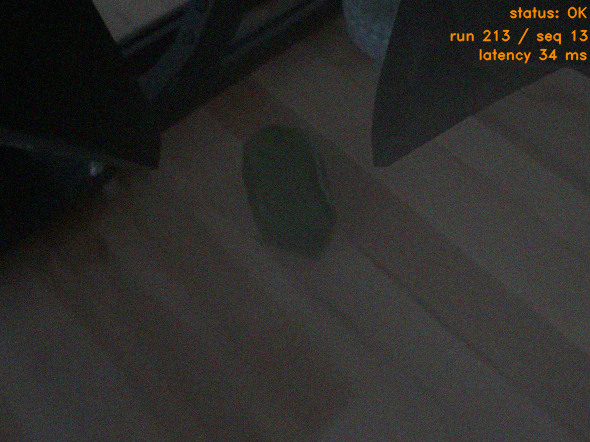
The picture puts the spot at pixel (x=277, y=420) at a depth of 19.7 centimetres.
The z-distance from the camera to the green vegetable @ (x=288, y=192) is 20.5 centimetres.
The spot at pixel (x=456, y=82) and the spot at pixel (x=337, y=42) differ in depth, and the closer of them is the spot at pixel (x=456, y=82).
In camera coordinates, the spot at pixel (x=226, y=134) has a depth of 28.0 centimetres.
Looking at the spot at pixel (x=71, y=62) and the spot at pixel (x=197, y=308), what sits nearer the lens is the spot at pixel (x=71, y=62).
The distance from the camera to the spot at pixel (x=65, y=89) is 7.0 centimetres.
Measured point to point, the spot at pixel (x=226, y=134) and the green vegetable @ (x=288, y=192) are 9.8 centimetres apart.
